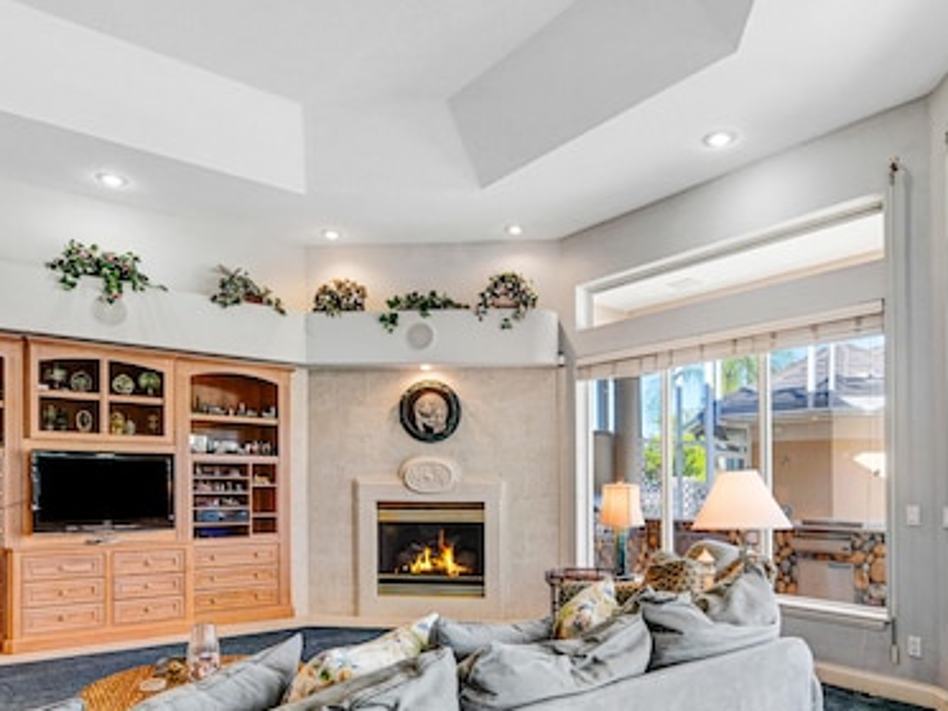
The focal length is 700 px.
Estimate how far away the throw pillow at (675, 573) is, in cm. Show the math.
Opposite edges: (644, 574), (698, 574)
Physical span ~ 27.7 cm
Span in pixels = 698 - 644 = 54 px
Distance from the camera = focal length * physical span / span in pixels = 700 * 27.7 / 54 = 359.1 cm
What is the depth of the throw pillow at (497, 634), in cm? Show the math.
Opposite edges: (431, 638), (548, 638)
Physical span ~ 33.3 cm
Span in pixels = 548 - 431 = 117 px
Distance from the camera = focal length * physical span / span in pixels = 700 * 33.3 / 117 = 199.2 cm
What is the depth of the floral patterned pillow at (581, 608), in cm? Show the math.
Opposite edges: (552, 627), (616, 595)
Physical span ~ 23.5 cm
Span in pixels = sqrt((616 - 552)**2 + (627 - 595)**2) = 72 px
Distance from the camera = focal length * physical span / span in pixels = 700 * 23.5 / 72 = 228.5 cm
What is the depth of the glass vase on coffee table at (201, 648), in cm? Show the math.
Opposite edges: (200, 623), (204, 678)
Physical span ~ 21.2 cm
Span in pixels = sqrt((204 - 200)**2 + (678 - 623)**2) = 55 px
Distance from the camera = focal length * physical span / span in pixels = 700 * 21.2 / 55 = 269.8 cm
